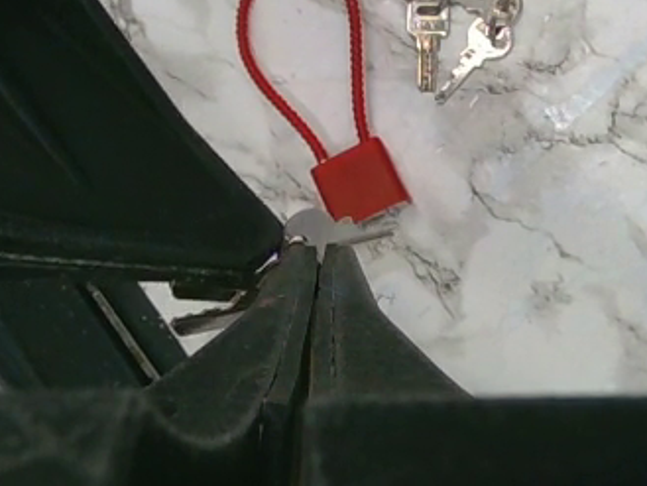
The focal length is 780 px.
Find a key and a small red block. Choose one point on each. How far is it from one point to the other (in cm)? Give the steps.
Key: at (425, 18), depth ≈ 34.5 cm
Small red block: at (360, 185), depth ≈ 32.2 cm
Offset in the image plane ≈ 7.9 cm
Depth offset = 34.5 − 32.2 = 2.3 cm
Distance = √(offset in the image plane² + depth offset²) = √(7.9² + 2.3²) = 8.2 cm
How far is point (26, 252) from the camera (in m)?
0.127
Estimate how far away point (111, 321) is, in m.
0.374
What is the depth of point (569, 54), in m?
0.324
